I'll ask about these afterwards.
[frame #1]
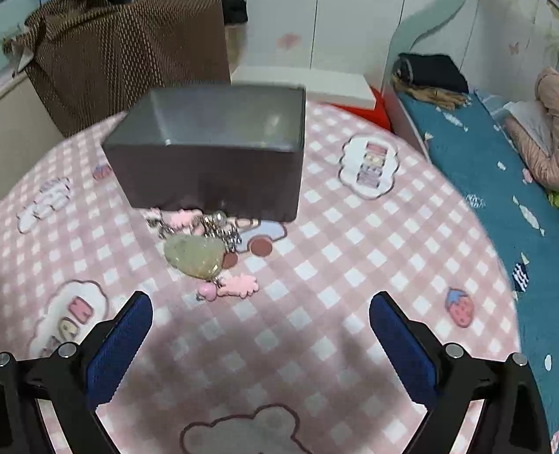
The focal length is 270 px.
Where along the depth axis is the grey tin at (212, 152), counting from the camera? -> about 15.6 cm
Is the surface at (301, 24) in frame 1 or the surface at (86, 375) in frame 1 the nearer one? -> the surface at (86, 375) in frame 1
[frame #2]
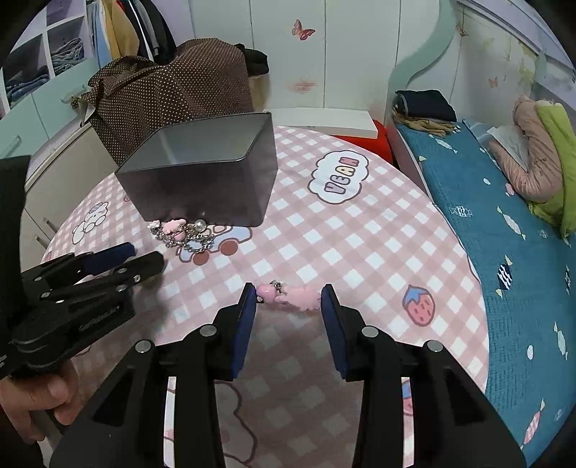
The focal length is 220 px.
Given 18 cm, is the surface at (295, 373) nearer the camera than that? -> yes
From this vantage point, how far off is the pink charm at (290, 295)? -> about 12.4 cm
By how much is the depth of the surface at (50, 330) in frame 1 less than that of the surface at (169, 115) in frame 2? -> 38.7 cm
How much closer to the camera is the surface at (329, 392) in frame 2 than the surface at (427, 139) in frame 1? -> 68.2 cm
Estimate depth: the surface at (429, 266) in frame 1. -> about 18.2 cm
